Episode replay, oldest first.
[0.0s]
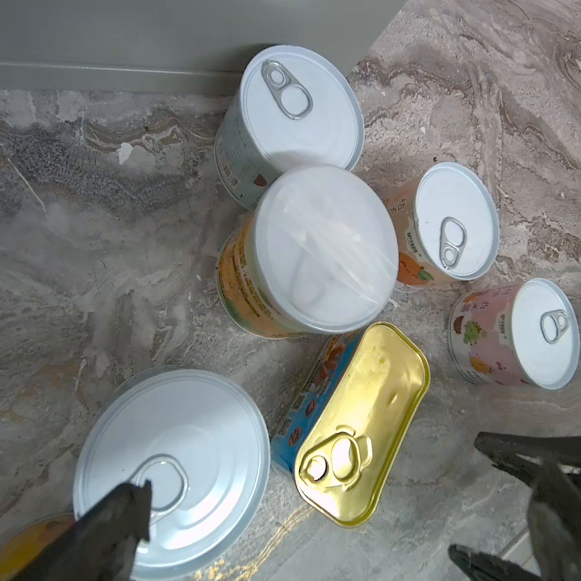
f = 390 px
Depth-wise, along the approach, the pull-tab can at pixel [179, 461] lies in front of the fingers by 2 inches.
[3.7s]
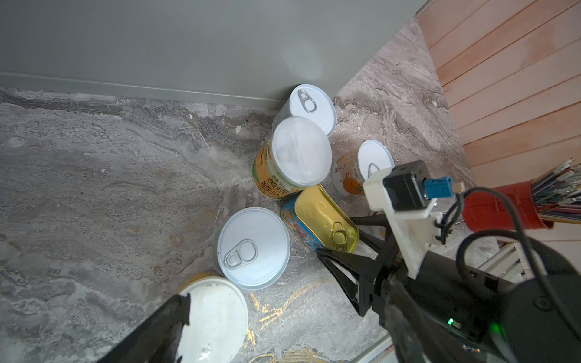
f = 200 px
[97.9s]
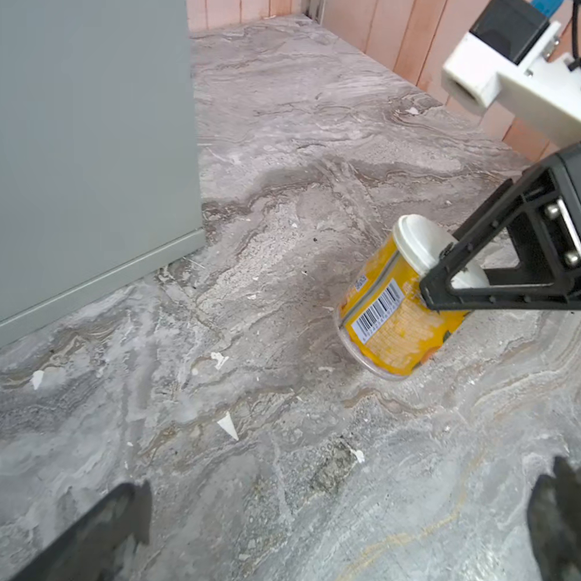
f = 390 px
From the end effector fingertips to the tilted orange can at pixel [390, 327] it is 5 inches.
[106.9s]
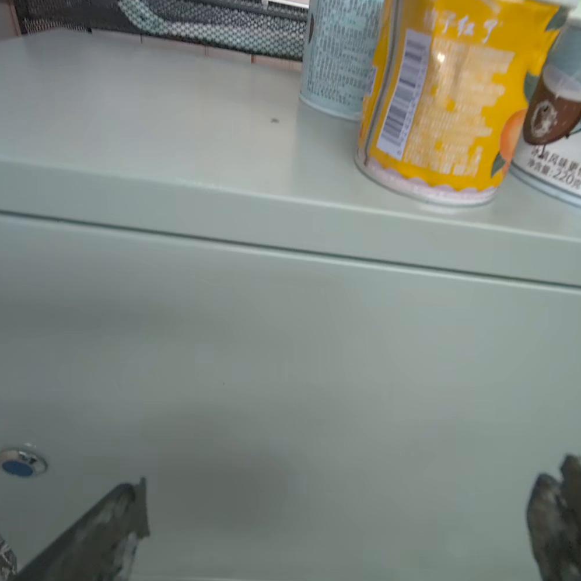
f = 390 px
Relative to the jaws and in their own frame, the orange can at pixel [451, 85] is 2 inches right, 3 inches up and 3 inches forward.
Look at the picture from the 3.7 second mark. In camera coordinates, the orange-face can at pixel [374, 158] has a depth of 12 inches.
